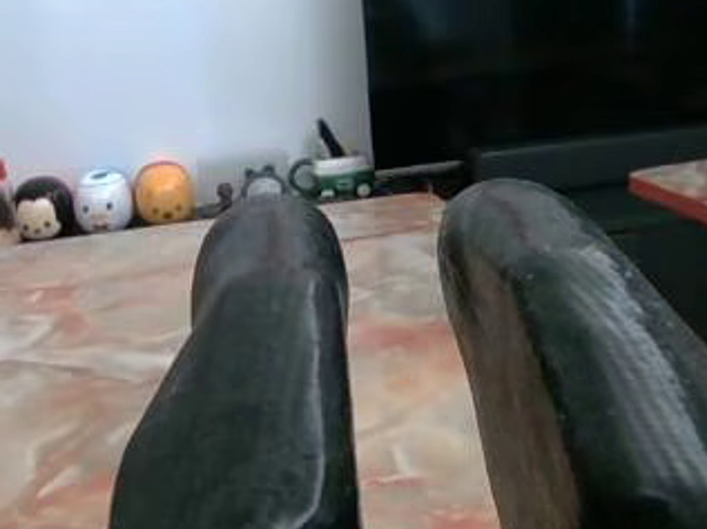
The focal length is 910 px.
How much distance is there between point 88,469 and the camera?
0.447 m

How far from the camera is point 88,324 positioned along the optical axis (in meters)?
0.651

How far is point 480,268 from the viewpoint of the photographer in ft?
0.279

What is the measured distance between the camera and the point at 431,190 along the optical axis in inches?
60.09

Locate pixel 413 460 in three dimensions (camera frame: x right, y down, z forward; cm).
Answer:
(2.8, 9.4, 42.9)

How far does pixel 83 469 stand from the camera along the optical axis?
0.447 metres

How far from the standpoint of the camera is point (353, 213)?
2.951ft

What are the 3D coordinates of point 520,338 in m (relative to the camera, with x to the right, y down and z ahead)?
(0.013, 0.006, 0.071)

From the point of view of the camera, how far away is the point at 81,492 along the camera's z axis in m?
0.426

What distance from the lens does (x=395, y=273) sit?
2.337 ft

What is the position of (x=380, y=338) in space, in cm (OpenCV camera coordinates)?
(1.6, 4.8, 58.4)

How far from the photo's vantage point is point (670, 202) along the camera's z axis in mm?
904
